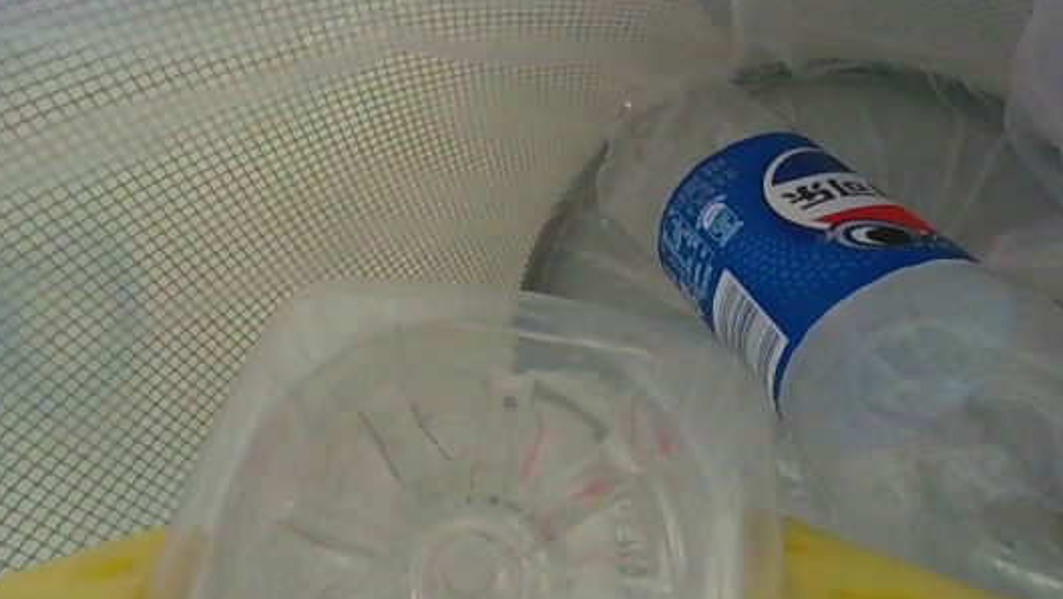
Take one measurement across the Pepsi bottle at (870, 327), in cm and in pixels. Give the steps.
Actual size ≈ 6.1 cm
Opposite edges: (794, 440), (935, 232)
Size in pixels = √((935 − 794)² + (440 − 232)²) = 251 px
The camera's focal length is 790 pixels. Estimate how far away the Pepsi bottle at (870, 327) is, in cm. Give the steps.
Depth = focal length × actual size ÷ size in pixels = 790 × 6.1 ÷ 251 = 19.2 cm
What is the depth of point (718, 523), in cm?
8.1
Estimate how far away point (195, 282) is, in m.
0.194
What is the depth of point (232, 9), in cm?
16.8
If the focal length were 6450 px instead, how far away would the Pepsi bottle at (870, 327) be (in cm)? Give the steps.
Depth = focal length × actual size ÷ size in pixels = 6450 × 6.1 ÷ 251 = 156.8 cm
